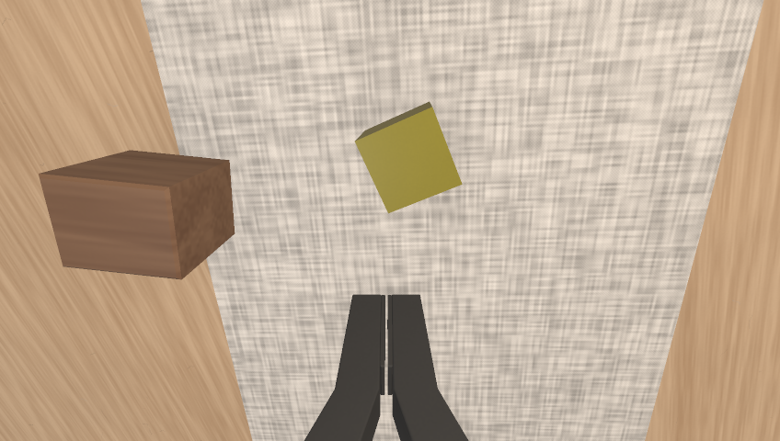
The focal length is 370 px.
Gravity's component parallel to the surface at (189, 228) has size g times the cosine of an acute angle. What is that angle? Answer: Roughly 0 deg.
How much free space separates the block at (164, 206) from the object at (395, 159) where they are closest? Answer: Roughly 57mm.
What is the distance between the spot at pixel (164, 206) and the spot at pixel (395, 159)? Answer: Roughly 74mm.
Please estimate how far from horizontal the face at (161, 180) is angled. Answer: Roughly 90 deg.
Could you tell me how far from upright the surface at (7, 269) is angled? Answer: Roughly 90 deg.
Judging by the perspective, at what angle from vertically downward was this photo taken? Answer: Roughly 21 deg.
